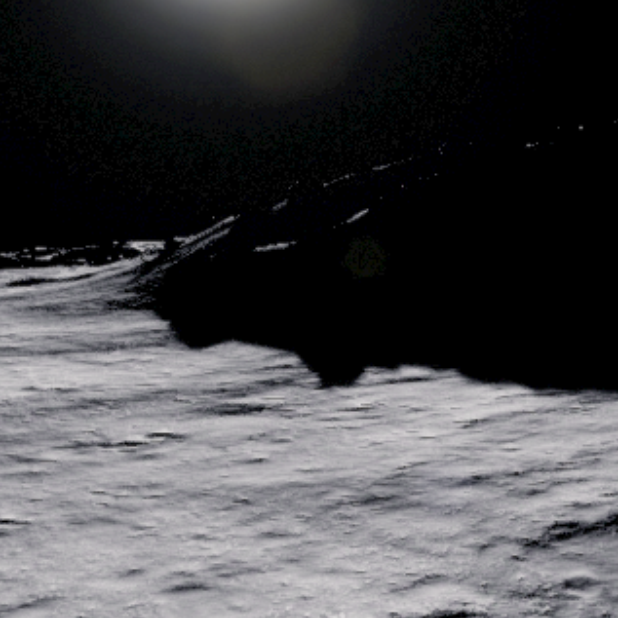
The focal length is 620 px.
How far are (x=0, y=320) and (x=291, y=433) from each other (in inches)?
1706

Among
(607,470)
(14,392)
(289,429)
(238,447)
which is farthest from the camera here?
(14,392)

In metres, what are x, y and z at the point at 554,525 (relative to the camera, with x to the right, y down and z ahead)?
(4.33, 3.84, 10.22)

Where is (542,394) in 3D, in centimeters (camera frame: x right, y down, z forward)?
(710, 265, 1789)

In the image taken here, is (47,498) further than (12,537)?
Yes

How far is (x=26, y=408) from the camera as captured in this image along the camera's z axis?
23494 millimetres

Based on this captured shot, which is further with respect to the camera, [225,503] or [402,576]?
[225,503]

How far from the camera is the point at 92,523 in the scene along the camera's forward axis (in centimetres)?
1274

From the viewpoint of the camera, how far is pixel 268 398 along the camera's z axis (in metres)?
22.3

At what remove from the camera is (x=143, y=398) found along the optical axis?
23.9m

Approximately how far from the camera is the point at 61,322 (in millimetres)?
50521

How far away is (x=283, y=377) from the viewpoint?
83.8 ft

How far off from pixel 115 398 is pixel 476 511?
54.0 ft

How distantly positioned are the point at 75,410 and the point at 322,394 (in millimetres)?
8518

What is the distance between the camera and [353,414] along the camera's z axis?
19055 millimetres

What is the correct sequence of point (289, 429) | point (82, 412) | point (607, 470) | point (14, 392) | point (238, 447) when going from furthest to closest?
point (14, 392) > point (82, 412) > point (289, 429) > point (238, 447) > point (607, 470)

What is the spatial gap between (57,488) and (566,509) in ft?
36.8

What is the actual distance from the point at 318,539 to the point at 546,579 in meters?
4.13

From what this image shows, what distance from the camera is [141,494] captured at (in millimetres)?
14138

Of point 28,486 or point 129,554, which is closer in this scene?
point 129,554

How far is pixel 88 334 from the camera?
144ft

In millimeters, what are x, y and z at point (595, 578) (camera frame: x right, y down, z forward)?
(4279, 4047, 8519)

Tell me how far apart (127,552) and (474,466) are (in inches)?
283
